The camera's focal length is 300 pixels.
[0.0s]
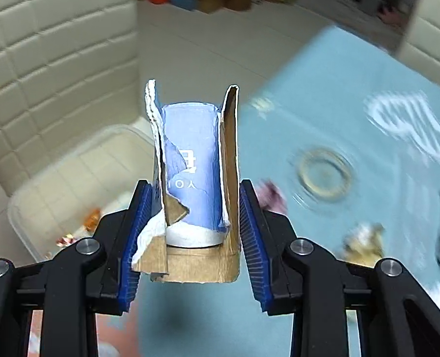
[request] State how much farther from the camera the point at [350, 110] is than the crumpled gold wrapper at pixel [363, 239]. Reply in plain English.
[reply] The point at [350, 110] sits deeper in the scene than the crumpled gold wrapper at pixel [363, 239], by 13.2 cm.
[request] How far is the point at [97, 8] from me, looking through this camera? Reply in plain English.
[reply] Seen from the camera, the point at [97, 8] lies at a depth of 42.5 cm.
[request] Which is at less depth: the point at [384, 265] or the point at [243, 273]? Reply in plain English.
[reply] The point at [384, 265] and the point at [243, 273] differ in depth, and the closer of them is the point at [384, 265].
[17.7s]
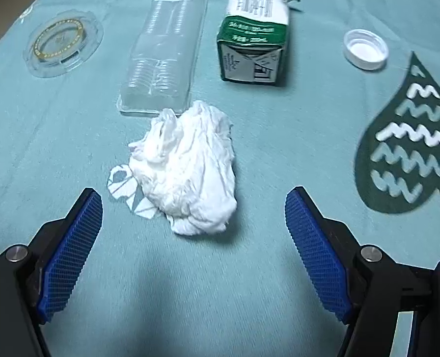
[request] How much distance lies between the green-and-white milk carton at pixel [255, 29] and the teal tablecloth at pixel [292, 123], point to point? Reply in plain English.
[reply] The estimated distance from the teal tablecloth at pixel [292, 123] to the green-and-white milk carton at pixel [255, 29] is 6.9 cm.
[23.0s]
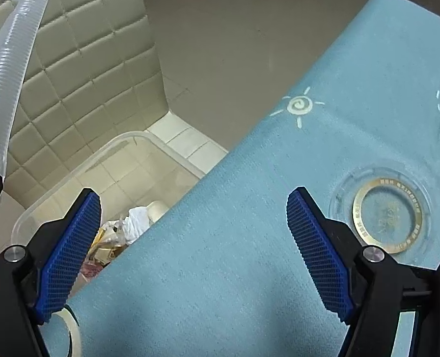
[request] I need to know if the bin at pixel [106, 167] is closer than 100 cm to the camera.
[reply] yes
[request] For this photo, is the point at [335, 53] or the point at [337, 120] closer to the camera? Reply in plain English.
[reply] When the point at [335, 53] and the point at [337, 120] are compared by distance to the camera, the closer is the point at [337, 120].
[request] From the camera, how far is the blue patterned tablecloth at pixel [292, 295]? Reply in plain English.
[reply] Relative to the camera, the blue patterned tablecloth at pixel [292, 295] sits at a depth of 17.5 cm.
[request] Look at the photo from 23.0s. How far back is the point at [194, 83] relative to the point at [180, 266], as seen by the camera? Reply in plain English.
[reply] How much farther the point at [194, 83] is than the point at [180, 266] from the camera: 113.3 cm.
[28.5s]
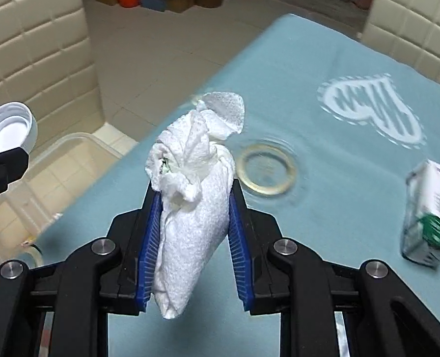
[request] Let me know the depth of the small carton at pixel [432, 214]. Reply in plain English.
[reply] The estimated depth of the small carton at pixel [432, 214] from the camera is 22.9 cm.
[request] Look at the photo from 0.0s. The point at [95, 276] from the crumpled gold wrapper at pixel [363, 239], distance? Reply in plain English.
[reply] distance from the point at [95, 276] to the crumpled gold wrapper at pixel [363, 239] is roughly 22.6 cm
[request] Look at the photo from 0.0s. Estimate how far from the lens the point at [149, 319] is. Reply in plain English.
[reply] The point at [149, 319] sits 20.7 cm from the camera.
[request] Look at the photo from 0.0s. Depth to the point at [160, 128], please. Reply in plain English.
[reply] The point at [160, 128] appears at a camera distance of 11.9 cm.
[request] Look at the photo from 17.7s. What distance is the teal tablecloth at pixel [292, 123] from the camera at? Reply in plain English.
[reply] From the lens, the teal tablecloth at pixel [292, 123] is about 20.2 cm away.
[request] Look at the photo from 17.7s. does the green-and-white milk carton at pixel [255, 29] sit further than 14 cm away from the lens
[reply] yes
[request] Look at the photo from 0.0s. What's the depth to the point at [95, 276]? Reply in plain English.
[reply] Relative to the camera, the point at [95, 276] sits at a depth of 7.1 cm.
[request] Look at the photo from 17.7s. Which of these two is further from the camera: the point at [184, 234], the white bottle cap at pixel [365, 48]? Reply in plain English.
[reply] Of the point at [184, 234] and the white bottle cap at pixel [365, 48], the camera is farther from the white bottle cap at pixel [365, 48].
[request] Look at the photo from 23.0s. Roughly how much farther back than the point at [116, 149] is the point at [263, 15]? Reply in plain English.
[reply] Relative to the point at [116, 149], the point at [263, 15] is further back by 115.6 cm.
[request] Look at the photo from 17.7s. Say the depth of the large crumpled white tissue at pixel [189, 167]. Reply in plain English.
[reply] The distance between the camera and the large crumpled white tissue at pixel [189, 167] comes out to 16.3 cm.
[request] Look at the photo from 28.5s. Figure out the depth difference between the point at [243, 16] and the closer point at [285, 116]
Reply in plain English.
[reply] Compared with the point at [285, 116], the point at [243, 16] is farther from the lens by 164.1 cm.
